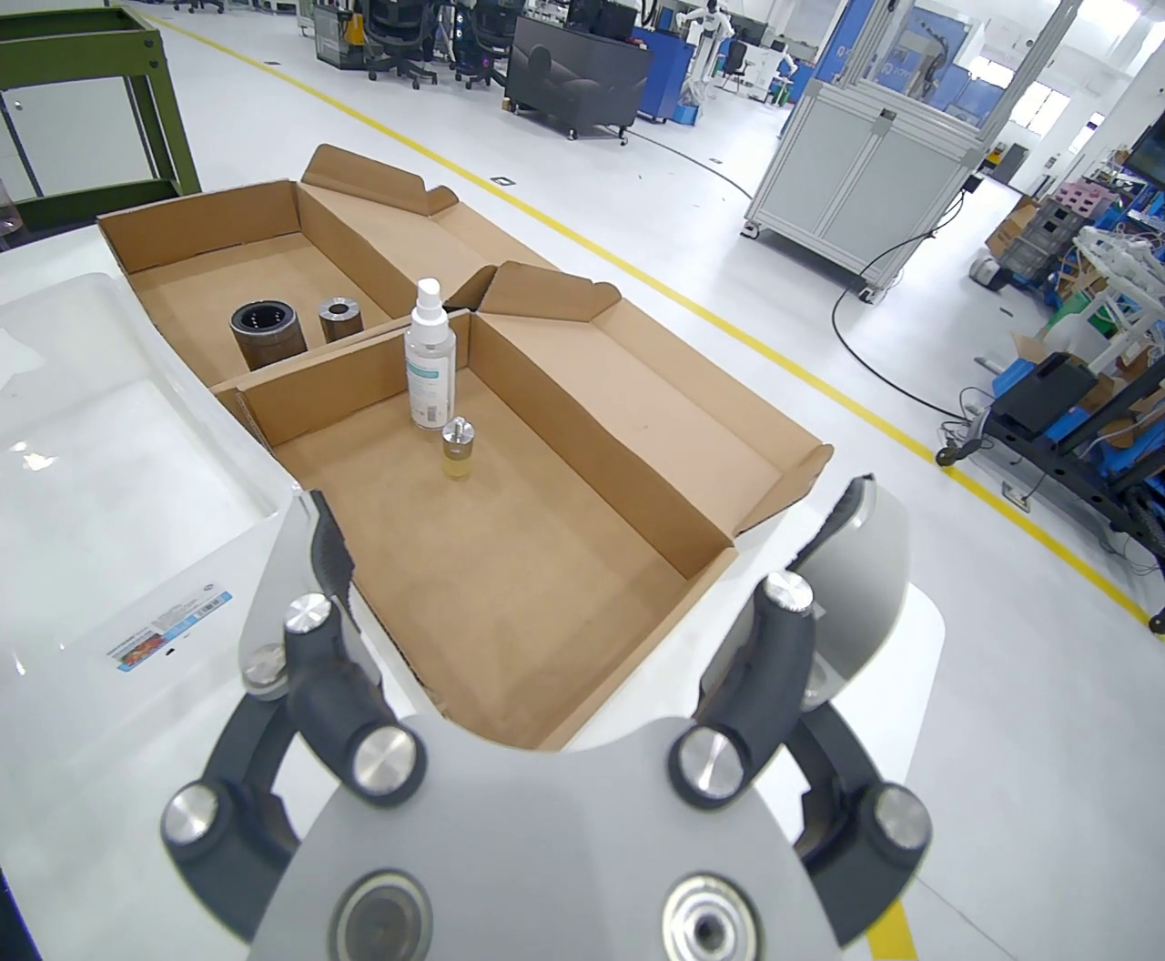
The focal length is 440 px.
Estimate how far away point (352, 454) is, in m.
0.379
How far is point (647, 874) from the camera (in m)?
0.048
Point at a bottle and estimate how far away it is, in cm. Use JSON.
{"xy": [430, 345], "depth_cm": 34.0}
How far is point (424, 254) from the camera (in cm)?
51.6
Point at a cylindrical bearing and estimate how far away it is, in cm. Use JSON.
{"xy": [265, 328], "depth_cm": 35.3}
